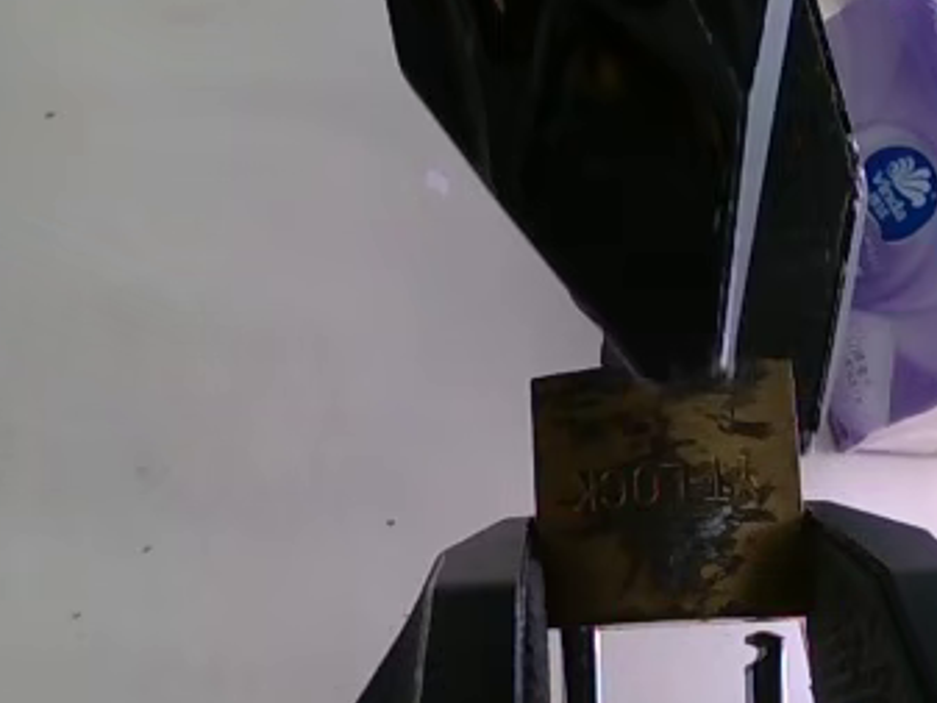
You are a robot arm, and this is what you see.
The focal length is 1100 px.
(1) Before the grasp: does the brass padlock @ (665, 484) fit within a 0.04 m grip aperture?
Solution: yes
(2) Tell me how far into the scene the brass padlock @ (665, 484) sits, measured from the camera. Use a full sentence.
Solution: From the lens, the brass padlock @ (665, 484) is about 0.099 m away.
